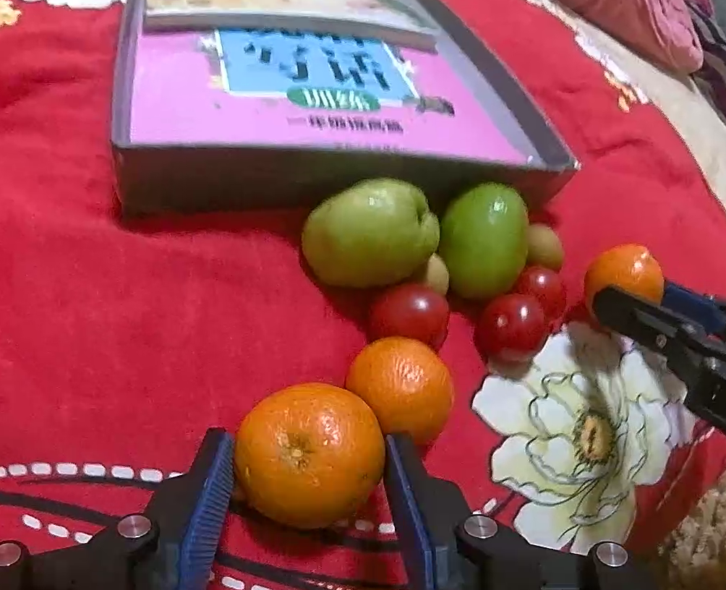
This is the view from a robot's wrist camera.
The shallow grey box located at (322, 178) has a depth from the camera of 169 mm.
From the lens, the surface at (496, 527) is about 76 mm away.
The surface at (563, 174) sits 213 mm from the camera.
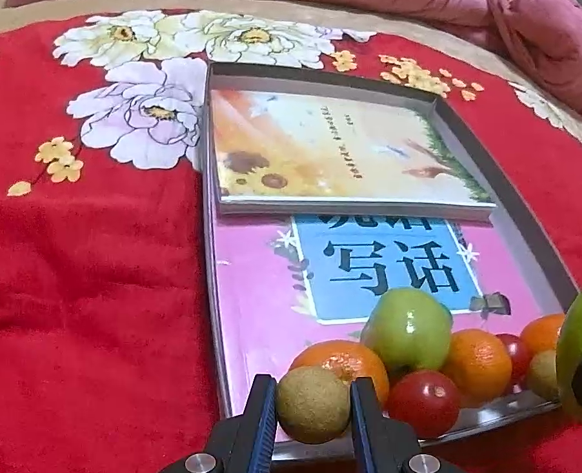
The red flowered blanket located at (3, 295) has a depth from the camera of 169 mm.
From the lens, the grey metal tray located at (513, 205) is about 272 mm away.
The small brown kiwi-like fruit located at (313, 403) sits 102 mm from the camera.
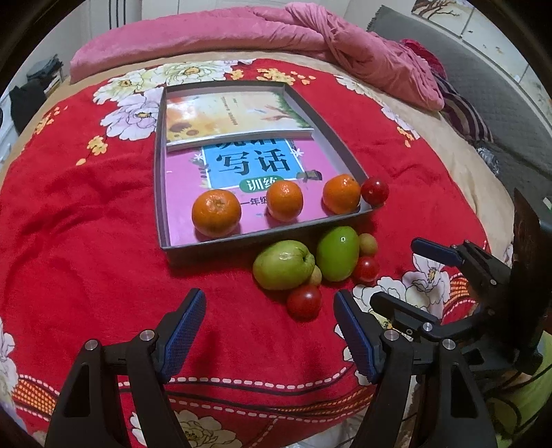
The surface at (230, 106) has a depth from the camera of 281 mm.
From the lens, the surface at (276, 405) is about 135 mm away.
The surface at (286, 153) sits 259 mm from the camera.
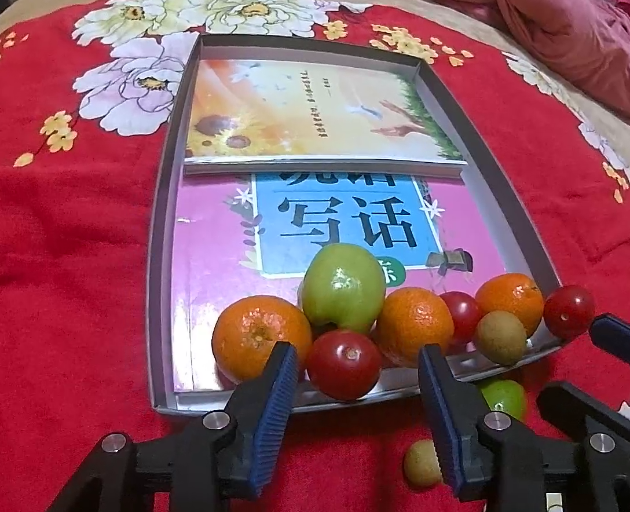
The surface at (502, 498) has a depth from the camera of 48 mm.
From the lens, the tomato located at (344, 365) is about 123 mm away.
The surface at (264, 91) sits 261 mm from the camera.
